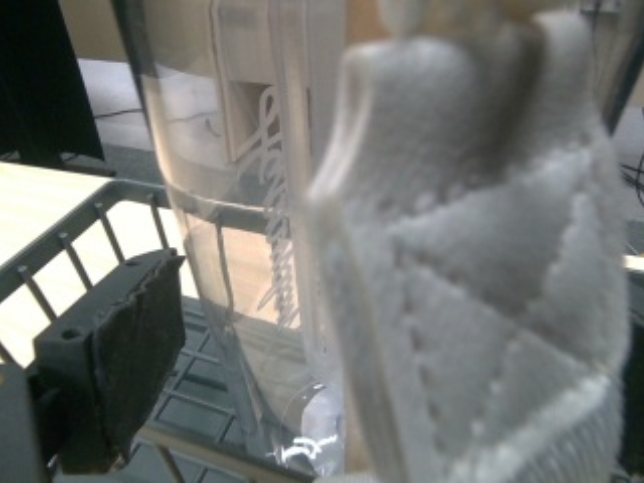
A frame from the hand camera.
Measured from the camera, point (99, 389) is 7 cm away.
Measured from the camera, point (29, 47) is 109 cm away.
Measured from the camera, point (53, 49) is 109 cm away.
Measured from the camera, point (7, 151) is 128 cm away.
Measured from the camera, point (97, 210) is 18 cm away.
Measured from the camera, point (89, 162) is 145 cm away.
